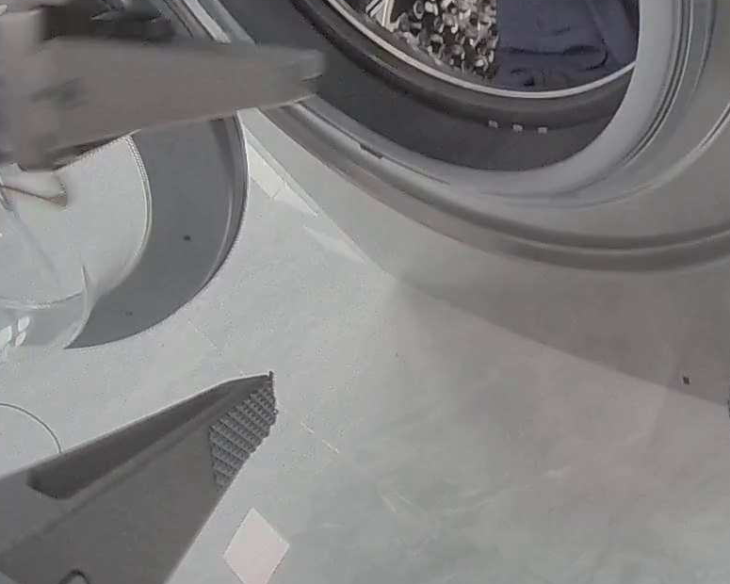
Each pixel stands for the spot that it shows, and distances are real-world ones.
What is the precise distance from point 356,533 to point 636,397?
348 mm

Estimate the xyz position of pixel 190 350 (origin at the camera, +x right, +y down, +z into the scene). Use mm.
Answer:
(-314, 114, 919)

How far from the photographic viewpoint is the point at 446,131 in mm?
320

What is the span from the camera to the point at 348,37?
1.131 ft

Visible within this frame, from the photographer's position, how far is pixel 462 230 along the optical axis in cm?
37.5

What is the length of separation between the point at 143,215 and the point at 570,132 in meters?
0.36

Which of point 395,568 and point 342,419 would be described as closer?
point 395,568

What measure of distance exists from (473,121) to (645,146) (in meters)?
0.17

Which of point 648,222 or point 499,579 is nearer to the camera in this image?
point 648,222

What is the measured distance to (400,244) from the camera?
522mm

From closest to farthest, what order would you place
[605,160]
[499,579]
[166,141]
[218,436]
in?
[218,436] < [605,160] < [166,141] < [499,579]

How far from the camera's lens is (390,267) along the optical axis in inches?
26.35

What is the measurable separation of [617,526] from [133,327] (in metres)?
0.52

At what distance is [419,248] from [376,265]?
0.906 feet

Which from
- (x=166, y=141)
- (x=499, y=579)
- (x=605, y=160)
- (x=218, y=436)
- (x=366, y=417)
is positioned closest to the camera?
(x=218, y=436)

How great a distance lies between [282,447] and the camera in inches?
27.41

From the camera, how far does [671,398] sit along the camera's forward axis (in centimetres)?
44.4

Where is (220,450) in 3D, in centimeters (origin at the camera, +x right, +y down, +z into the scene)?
(-2.8, 3.1, 9.9)

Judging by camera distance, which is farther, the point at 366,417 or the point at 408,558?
the point at 366,417

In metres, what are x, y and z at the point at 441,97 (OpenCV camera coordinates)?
(0.053, -0.141, 0.336)

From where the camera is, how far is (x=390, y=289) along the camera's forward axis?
2.379ft

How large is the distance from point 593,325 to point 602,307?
0.06m

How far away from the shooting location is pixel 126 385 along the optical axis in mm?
985
